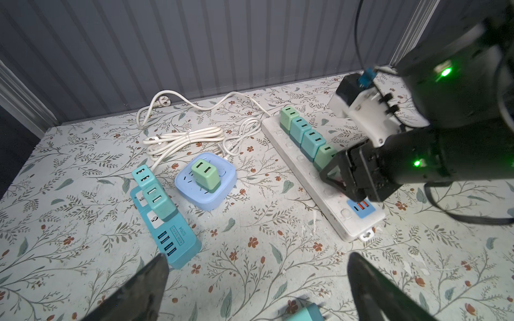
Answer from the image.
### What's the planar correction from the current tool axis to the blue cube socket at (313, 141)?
The gripper should go 107 mm right and 32 mm down.

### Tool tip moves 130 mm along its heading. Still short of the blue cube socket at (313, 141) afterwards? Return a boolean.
true

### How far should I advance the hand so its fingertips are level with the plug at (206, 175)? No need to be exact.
188 mm more.

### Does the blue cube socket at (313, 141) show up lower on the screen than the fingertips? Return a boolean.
False.

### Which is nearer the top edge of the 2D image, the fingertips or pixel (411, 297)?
The fingertips are nearer the top of the 2D image than pixel (411, 297).

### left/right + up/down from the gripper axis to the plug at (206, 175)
In the end effector's frame, pointing the fingers straight at the plug at (206, 175) calls for a shift of 79 mm left and 62 mm down.

